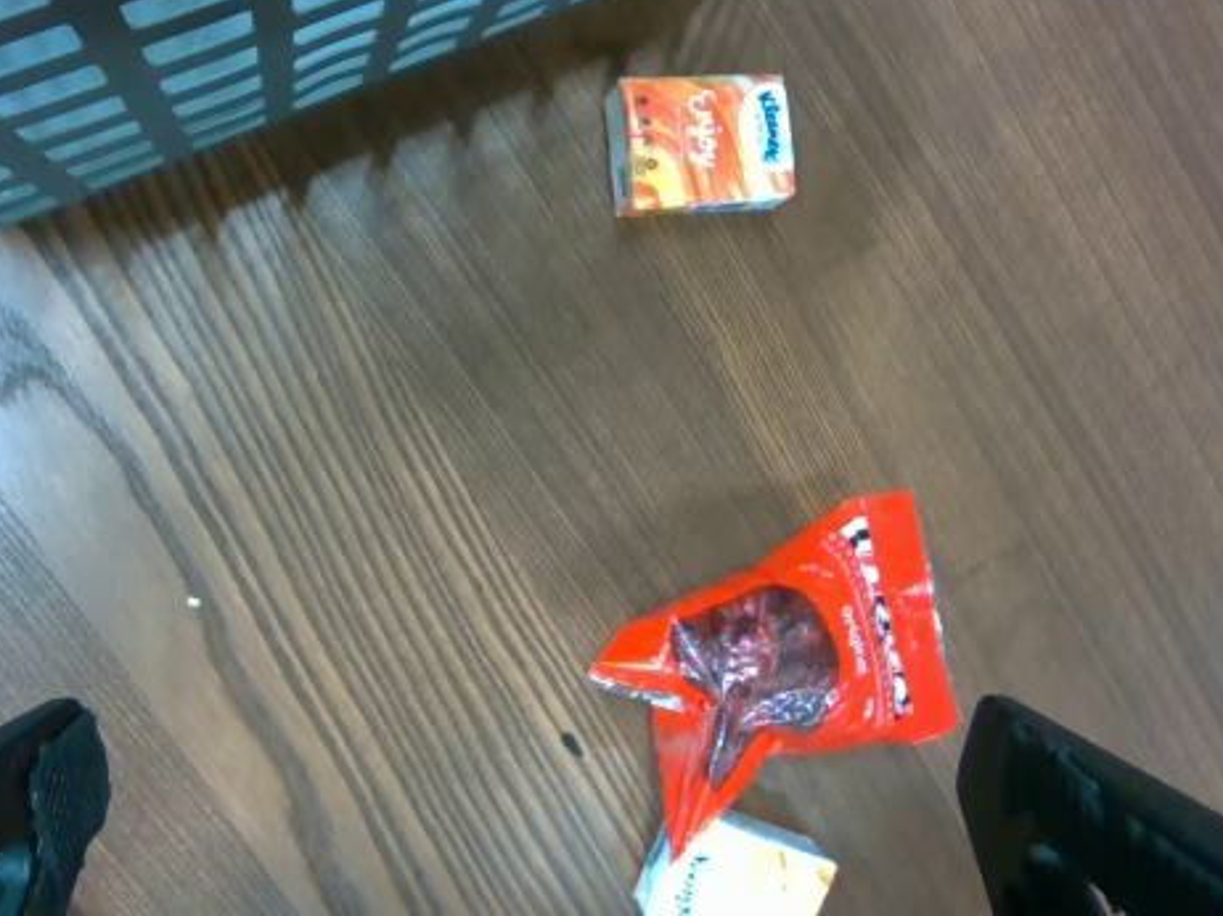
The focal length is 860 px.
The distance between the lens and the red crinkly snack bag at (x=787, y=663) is 34.3 centimeters.
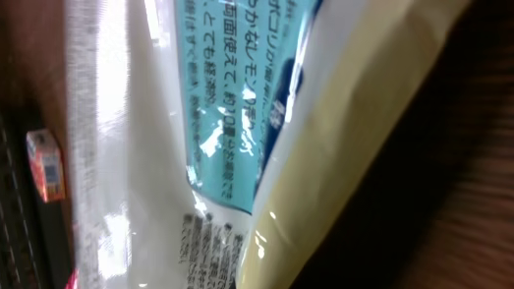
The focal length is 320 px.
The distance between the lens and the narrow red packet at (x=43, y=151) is 35.6 centimeters.
